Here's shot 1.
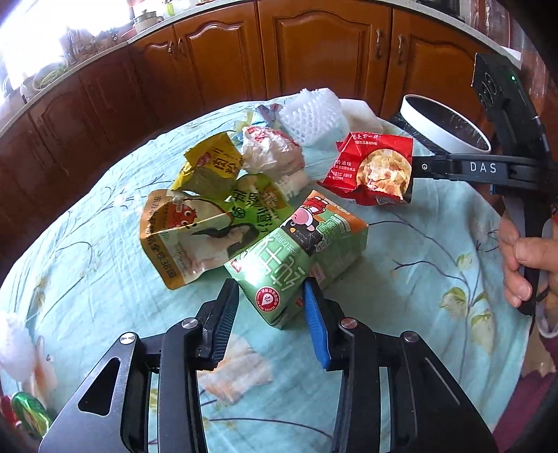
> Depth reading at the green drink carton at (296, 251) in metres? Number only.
0.113
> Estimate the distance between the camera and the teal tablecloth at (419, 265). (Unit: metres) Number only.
0.145
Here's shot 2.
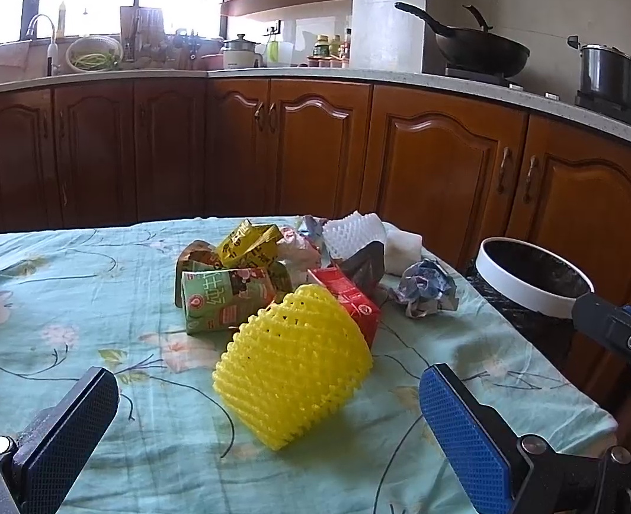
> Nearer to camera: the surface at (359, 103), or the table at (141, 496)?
table at (141, 496)
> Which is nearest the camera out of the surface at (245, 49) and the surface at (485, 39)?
surface at (485, 39)
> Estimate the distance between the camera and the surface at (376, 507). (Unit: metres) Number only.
0.176
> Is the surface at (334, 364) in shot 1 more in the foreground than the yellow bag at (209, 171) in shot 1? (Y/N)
Y.
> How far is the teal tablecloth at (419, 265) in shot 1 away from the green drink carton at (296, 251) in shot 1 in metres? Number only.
0.116
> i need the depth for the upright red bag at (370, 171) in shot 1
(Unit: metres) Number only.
0.148
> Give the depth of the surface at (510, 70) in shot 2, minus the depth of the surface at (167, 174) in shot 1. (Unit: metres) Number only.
0.670
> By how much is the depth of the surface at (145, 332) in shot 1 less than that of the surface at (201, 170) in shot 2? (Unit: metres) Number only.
1.545
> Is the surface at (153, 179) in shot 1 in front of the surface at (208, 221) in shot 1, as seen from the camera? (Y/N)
N.
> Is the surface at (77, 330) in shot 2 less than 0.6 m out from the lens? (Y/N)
Y.
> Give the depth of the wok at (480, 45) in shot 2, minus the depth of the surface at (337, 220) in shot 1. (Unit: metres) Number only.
0.747
